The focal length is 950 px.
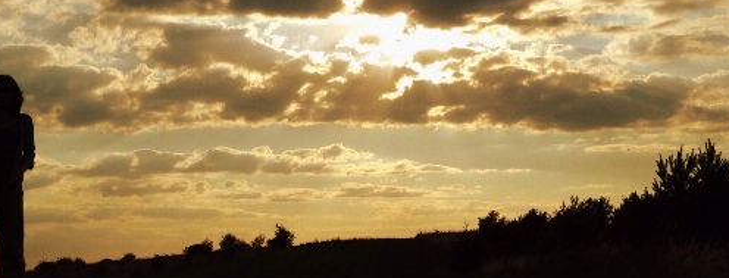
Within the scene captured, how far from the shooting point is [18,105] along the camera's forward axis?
37.4 ft

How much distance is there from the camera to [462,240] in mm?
25496

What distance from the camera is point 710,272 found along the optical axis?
2158cm

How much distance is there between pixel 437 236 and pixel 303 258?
5.94 metres

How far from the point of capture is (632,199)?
29.4 meters

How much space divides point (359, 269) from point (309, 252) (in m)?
3.31

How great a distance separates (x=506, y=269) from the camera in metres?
23.1

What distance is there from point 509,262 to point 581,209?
4.50 m

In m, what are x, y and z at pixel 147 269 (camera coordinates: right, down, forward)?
(-6.17, 3.72, 26.90)

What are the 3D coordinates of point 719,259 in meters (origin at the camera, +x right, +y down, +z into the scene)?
(8.15, 2.77, 22.51)

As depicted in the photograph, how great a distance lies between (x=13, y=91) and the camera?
37.2ft

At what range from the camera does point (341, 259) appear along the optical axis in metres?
24.9

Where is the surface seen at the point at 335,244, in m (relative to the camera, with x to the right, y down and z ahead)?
(-0.85, 3.09, 27.89)

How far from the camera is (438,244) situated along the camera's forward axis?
89.9 ft

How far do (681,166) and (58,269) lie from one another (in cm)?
1978

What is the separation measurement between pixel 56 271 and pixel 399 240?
35.2ft

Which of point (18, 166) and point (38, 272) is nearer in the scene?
point (18, 166)

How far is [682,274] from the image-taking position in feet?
70.0

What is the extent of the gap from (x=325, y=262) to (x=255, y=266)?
71.2 inches
